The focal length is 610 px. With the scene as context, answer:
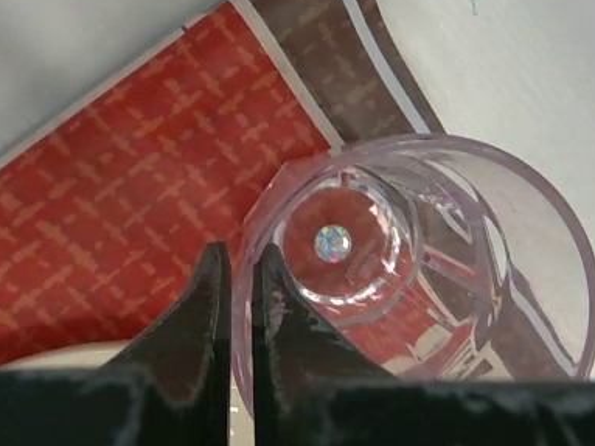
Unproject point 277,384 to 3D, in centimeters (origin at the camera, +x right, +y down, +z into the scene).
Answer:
(-0.2, 1.8, 7.0)

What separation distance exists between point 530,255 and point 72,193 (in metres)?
0.167

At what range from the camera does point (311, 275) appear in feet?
0.716

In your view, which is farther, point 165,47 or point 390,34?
point 390,34

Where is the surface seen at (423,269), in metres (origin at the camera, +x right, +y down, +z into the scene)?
(0.044, 0.016, 0.222)

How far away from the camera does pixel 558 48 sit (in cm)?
22.5

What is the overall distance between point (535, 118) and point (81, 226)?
170 mm

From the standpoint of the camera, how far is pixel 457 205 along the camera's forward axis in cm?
21.8

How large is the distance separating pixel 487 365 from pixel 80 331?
0.149 m

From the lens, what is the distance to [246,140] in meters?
0.204

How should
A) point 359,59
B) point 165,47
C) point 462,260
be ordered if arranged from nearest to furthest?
point 165,47 → point 359,59 → point 462,260

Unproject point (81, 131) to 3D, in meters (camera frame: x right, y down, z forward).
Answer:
(-0.066, -0.028, 0.180)

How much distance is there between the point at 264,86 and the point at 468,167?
7.8cm

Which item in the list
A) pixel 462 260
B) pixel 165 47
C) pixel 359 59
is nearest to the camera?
pixel 165 47

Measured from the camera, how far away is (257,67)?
0.188m

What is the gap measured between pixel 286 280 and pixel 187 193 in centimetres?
9.9

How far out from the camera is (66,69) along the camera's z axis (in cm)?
18.4

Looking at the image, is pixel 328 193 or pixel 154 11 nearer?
pixel 154 11

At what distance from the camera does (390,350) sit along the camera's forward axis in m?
0.229

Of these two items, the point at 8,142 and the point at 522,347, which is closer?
the point at 8,142

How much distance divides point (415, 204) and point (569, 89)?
77 millimetres

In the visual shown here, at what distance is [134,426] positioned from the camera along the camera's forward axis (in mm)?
33

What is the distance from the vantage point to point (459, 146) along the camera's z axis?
216 millimetres
